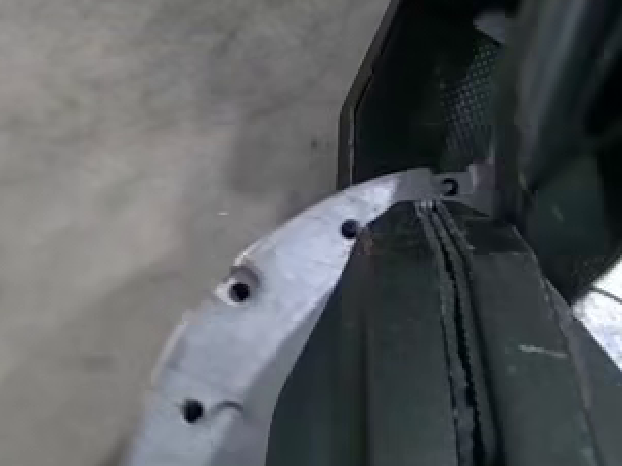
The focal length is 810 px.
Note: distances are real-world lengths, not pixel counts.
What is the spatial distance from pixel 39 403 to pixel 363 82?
7.9 centimetres

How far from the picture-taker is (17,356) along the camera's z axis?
14.5cm

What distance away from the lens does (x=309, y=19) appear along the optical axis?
17.7cm

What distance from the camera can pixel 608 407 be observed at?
0.067 m

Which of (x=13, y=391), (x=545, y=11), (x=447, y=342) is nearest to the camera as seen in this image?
(x=447, y=342)

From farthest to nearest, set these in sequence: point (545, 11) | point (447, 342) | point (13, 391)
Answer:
1. point (13, 391)
2. point (545, 11)
3. point (447, 342)

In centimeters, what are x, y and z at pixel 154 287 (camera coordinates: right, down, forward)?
(-2.9, 1.0, 15.2)

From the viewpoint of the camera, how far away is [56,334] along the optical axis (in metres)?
0.146

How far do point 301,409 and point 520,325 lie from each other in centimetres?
2.0

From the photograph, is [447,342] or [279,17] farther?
[279,17]

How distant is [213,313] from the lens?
10.7 cm

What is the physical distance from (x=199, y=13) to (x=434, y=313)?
12.4 centimetres

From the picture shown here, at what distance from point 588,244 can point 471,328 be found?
0.031 meters

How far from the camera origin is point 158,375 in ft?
0.341

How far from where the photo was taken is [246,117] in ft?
0.550

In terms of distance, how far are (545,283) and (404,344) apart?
21 mm

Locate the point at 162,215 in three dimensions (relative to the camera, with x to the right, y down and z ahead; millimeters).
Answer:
(-29, -4, 158)

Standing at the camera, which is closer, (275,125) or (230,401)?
(230,401)

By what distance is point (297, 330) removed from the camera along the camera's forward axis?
104mm

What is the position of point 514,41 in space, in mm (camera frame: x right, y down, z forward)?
(25, -24, 98)

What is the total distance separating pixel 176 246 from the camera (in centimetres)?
15.6

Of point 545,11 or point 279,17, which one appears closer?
point 545,11
